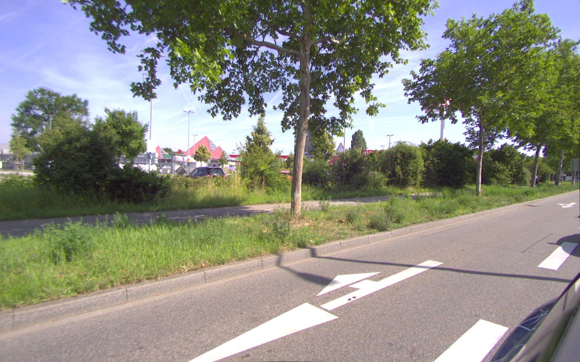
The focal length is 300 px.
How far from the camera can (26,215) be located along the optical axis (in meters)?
9.17

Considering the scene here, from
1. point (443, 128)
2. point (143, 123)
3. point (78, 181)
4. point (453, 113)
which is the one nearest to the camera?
point (78, 181)

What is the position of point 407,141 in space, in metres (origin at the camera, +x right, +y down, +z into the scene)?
(10.45, -2.96, 25.74)

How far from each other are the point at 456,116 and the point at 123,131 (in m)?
29.5

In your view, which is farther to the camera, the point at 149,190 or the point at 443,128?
the point at 443,128

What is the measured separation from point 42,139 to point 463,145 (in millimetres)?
34232

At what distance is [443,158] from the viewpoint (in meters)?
30.3

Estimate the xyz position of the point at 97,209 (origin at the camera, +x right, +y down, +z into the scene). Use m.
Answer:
(-6.65, 1.09, 10.56)

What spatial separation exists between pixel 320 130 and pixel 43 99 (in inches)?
3832

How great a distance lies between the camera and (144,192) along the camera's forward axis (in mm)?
12534

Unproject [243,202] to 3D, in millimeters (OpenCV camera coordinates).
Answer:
(-1976, 1135, 14049)

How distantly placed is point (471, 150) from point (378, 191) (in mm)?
17290

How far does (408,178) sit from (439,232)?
59.7 feet

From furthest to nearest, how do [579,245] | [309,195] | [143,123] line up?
[143,123] → [309,195] → [579,245]

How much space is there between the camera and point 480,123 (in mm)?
17454

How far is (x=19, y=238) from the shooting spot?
19.7ft

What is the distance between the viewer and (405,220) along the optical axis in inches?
342

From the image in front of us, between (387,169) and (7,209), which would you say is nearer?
(7,209)

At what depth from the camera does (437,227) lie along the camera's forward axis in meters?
8.75

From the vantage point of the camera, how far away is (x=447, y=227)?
8.93 metres

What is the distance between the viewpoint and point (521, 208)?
566 inches

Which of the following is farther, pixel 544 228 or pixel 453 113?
pixel 453 113

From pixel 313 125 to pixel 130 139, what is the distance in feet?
86.3
